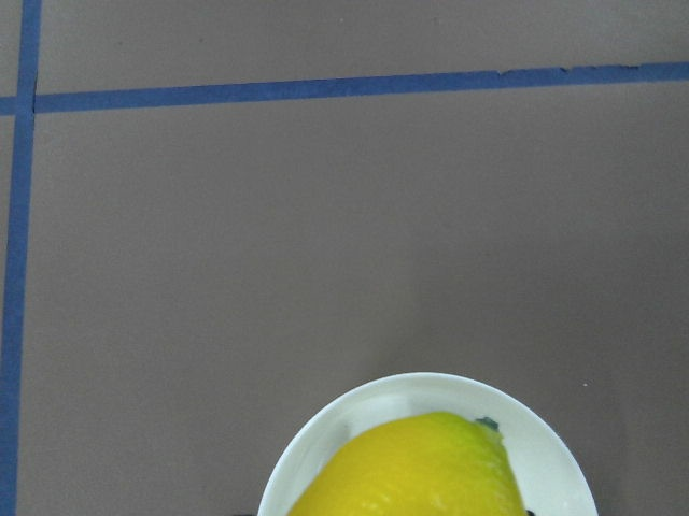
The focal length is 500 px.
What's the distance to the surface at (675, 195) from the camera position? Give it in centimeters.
23.4 cm

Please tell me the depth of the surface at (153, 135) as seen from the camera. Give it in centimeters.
24.4 cm

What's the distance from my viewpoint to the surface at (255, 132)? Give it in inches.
9.6 in

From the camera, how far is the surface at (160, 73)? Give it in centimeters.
24.9 cm

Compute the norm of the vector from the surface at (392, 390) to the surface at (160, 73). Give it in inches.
7.5 in

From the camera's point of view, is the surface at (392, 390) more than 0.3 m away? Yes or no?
no

